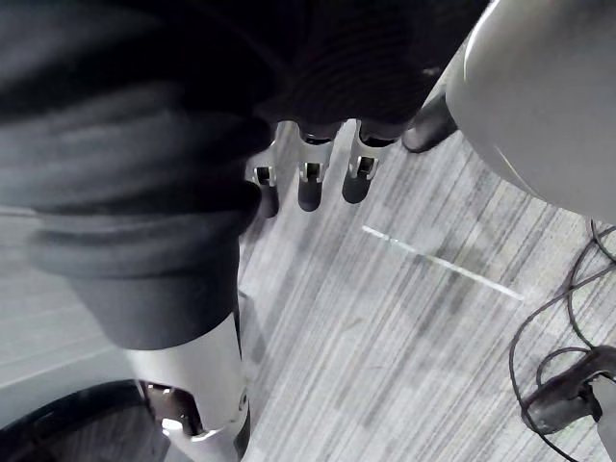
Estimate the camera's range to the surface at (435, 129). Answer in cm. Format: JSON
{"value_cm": 53.5}
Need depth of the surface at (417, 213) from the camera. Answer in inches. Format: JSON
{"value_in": 22.9}
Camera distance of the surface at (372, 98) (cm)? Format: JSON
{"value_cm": 7.3}
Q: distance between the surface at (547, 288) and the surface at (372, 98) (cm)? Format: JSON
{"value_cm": 62.5}
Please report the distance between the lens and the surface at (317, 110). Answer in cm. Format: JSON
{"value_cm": 7.3}
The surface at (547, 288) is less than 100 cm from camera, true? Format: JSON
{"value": true}
